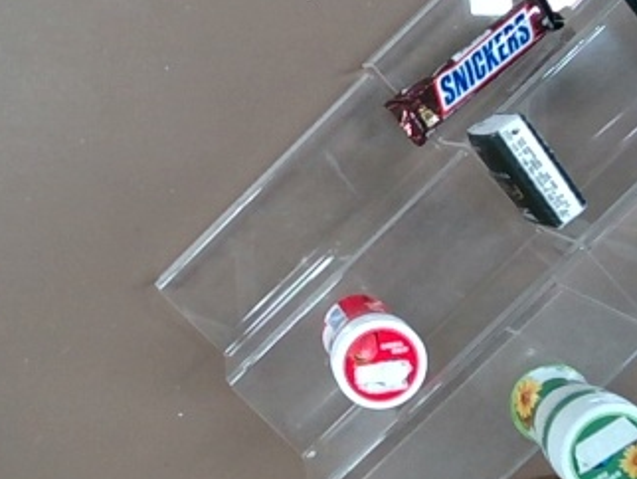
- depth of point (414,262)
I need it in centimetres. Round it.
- 61 centimeters
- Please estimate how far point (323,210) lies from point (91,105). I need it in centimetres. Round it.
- 19 centimeters
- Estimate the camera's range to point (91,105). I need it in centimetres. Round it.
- 57 centimeters
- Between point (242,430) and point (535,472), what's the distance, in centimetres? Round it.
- 24 centimeters
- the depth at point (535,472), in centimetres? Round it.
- 64 centimeters
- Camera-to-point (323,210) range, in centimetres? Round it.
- 60 centimeters
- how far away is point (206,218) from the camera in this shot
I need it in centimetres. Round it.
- 59 centimeters
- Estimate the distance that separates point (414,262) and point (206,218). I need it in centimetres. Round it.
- 16 centimeters
